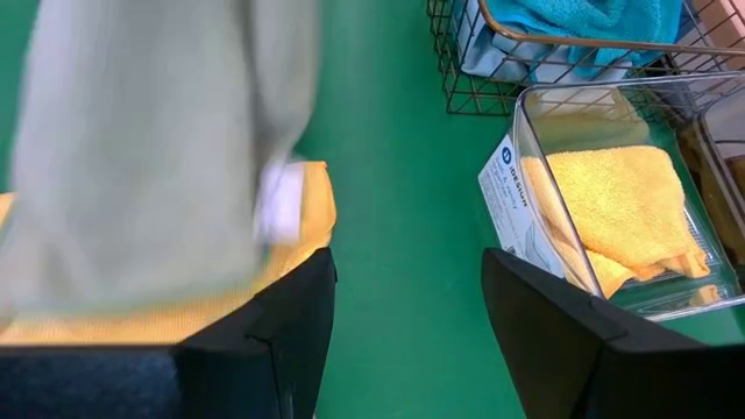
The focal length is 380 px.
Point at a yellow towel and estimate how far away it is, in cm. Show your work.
Location: (619, 182)
Endpoints: (593, 150), (636, 279)
Size in the image = √((636 − 593)² + (279 − 150)²) = 136 px
Real size ≈ 10.9 cm
Depth = focal length × real size / size in the image = 380 × 10.9 / 136 = 30.5 cm
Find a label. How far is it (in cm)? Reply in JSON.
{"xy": [520, 236], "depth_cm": 27.1}
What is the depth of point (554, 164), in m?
0.307
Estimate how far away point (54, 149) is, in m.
0.192
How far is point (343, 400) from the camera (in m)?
0.257
